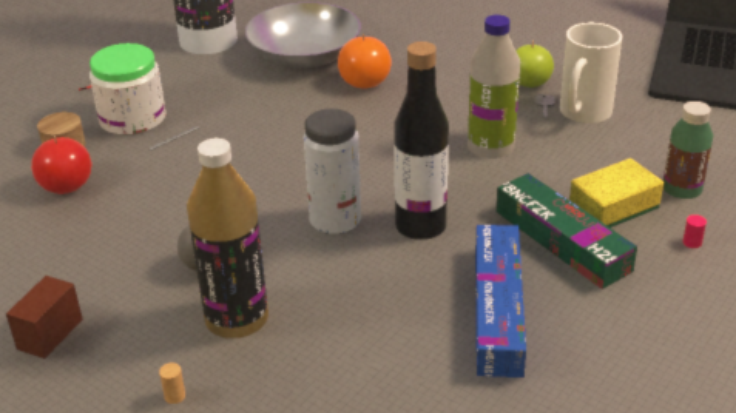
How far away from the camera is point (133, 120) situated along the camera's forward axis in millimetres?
1371

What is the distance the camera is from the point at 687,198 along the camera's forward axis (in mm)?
1245

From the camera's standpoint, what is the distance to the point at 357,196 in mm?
1190

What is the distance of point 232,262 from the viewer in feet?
3.337

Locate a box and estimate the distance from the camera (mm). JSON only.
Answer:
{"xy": [567, 230], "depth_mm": 1144}

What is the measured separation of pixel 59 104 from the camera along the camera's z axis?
1460 mm

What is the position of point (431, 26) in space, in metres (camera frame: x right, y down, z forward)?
(0.098, -0.279, 1.618)

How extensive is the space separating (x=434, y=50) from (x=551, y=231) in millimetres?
246

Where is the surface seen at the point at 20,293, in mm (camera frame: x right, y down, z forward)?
(-377, 95, 1141)

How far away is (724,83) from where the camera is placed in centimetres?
143.5

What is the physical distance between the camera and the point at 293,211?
124.6 cm

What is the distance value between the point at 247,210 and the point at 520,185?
0.363 meters

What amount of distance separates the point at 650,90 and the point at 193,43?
666mm

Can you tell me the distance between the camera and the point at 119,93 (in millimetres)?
1344
